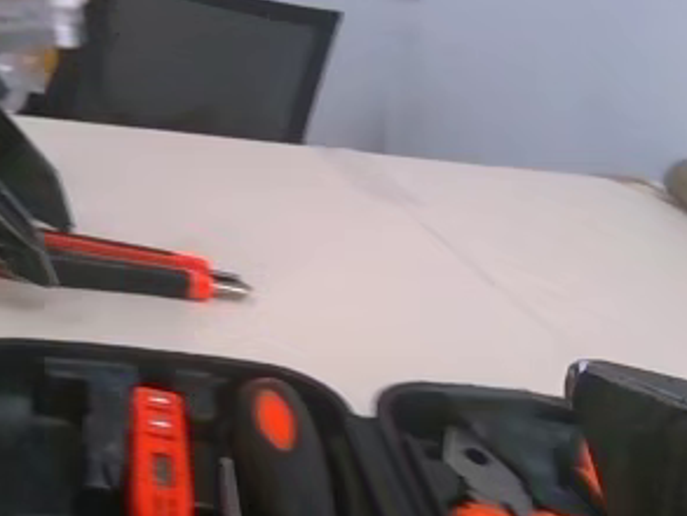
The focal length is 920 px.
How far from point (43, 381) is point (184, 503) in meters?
0.080

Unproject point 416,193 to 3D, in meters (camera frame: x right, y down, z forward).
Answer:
(0.054, -0.049, 0.732)

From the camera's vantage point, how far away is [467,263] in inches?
23.68

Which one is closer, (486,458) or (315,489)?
(315,489)

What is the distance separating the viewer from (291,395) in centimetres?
31.8

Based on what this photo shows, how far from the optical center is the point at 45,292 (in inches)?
16.42

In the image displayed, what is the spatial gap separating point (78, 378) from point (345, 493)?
0.100m

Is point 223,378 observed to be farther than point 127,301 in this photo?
No

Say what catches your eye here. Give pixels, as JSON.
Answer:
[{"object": "black chair", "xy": [188, 50]}]

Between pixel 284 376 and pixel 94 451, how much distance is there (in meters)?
0.083

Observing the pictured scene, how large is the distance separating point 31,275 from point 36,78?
0.090 meters

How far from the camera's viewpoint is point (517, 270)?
2.012 ft

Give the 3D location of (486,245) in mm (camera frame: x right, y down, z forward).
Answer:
(95, -8, 648)

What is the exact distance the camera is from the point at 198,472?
0.287m

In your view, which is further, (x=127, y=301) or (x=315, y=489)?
(x=127, y=301)

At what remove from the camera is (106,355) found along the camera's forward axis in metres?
0.318

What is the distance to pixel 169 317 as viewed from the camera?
42.6cm

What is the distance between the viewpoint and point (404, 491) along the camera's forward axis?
288mm
